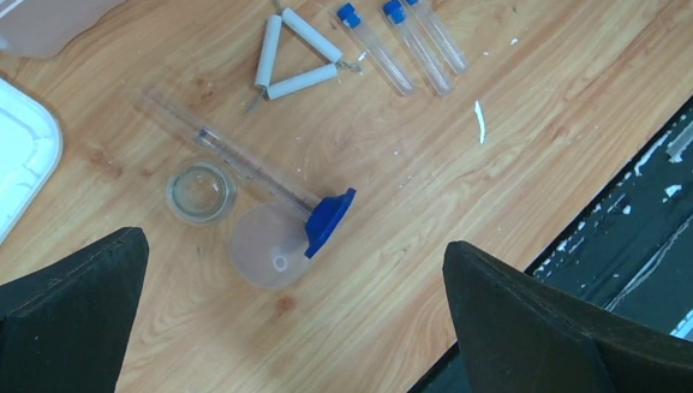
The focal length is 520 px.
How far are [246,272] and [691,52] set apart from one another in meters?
0.41

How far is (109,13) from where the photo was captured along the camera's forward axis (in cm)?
36.1

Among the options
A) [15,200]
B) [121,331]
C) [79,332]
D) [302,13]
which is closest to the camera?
[79,332]

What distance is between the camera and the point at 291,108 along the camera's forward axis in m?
0.39

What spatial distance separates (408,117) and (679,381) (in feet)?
1.17

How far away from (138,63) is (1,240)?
0.16m

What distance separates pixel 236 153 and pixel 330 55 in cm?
10.1

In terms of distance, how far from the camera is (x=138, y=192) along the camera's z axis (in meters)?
0.37

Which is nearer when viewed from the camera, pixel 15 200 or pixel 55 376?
pixel 55 376

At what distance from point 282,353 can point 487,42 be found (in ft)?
0.95

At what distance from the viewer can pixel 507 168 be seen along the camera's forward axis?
0.42 metres

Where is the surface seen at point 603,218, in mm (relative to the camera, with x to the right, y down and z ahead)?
(207, 17, 443)

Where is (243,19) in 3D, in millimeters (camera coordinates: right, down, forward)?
(-78, -133, 381)

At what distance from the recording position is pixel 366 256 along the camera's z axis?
40.2 cm

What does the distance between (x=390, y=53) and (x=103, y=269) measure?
0.33 metres

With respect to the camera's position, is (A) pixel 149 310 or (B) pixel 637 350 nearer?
(B) pixel 637 350

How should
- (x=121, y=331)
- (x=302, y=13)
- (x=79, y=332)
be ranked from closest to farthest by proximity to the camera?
1. (x=79, y=332)
2. (x=121, y=331)
3. (x=302, y=13)

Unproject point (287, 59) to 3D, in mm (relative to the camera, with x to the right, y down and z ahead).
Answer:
(-45, -104, 387)

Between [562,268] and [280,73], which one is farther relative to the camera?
[562,268]

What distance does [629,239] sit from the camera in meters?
0.45

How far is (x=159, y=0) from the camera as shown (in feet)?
1.21

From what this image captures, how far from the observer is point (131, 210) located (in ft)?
1.20

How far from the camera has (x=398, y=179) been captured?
1.334ft
